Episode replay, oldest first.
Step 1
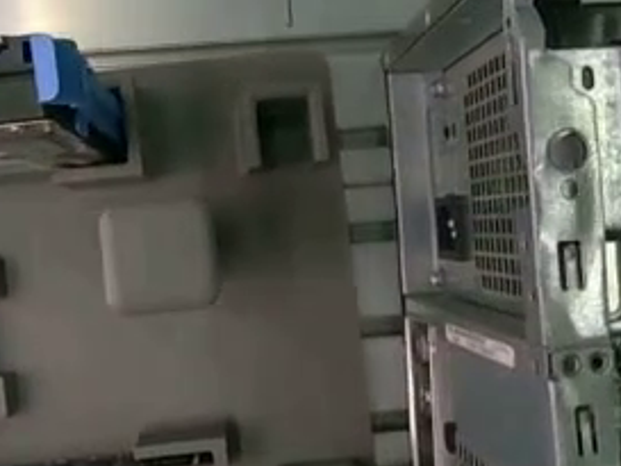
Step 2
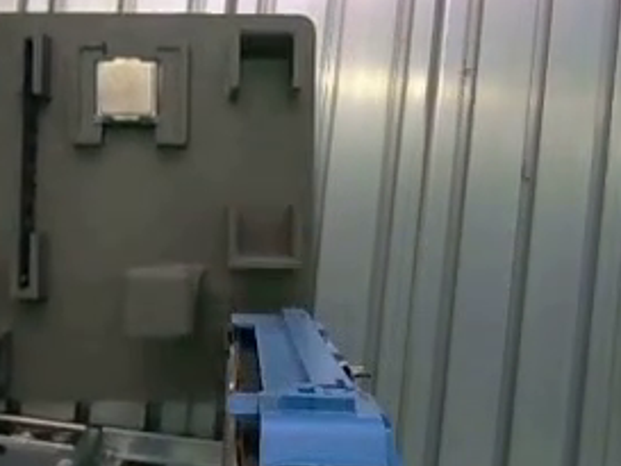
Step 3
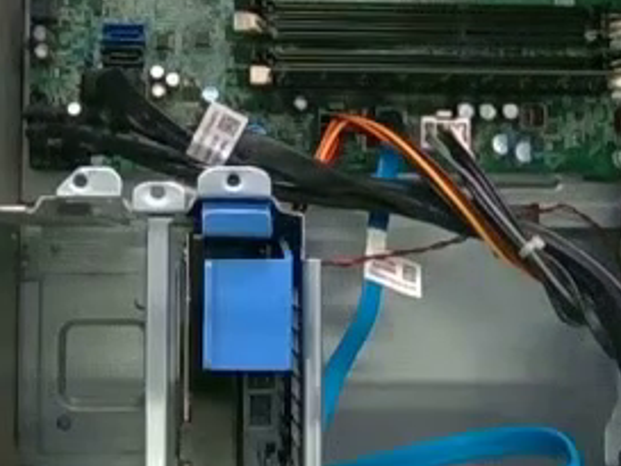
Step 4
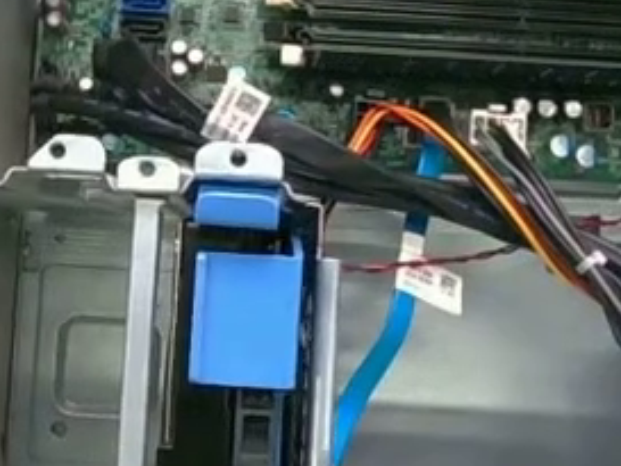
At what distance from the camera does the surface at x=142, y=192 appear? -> 17.8 cm
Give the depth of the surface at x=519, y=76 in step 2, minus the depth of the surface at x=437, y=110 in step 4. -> 22.0 cm
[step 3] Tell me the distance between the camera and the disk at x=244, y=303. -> 21.3 cm
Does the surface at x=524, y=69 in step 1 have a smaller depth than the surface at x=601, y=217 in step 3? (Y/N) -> Y
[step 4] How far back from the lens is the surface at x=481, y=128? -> 30.2 cm
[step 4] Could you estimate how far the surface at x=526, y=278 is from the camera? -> 34.4 cm
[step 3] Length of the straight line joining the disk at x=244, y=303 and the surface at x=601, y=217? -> 21.3 cm
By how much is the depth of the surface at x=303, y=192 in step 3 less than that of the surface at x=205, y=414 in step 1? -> 6.8 cm
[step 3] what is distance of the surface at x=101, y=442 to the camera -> 36.0 cm
